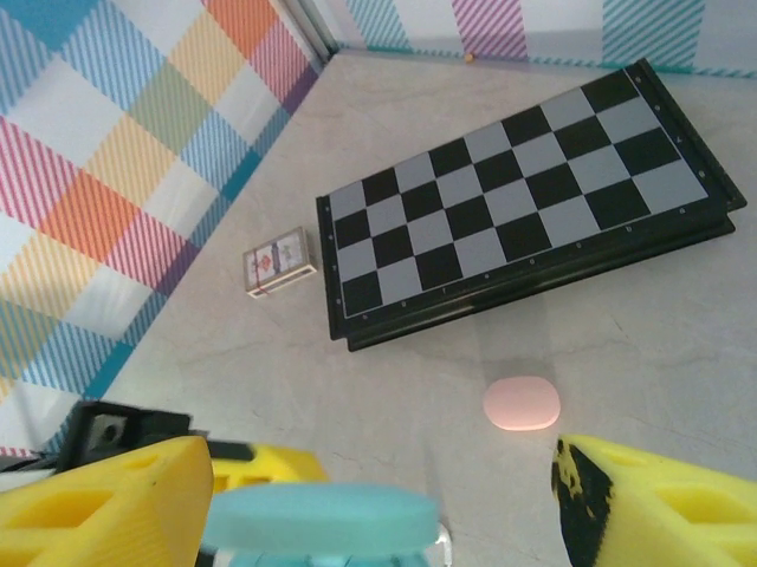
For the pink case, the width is 6.0 centimetres.
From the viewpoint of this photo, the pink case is 36.9 centimetres away.
